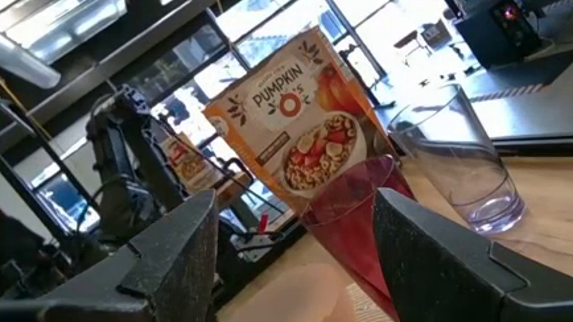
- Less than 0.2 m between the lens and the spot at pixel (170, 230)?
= Yes.
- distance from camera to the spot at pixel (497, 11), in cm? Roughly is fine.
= 346
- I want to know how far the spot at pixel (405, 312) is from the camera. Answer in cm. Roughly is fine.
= 9
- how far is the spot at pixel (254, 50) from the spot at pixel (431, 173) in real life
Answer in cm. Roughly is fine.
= 410
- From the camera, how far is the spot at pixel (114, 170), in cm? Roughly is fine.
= 63
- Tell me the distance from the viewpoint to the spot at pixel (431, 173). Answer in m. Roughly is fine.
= 0.47
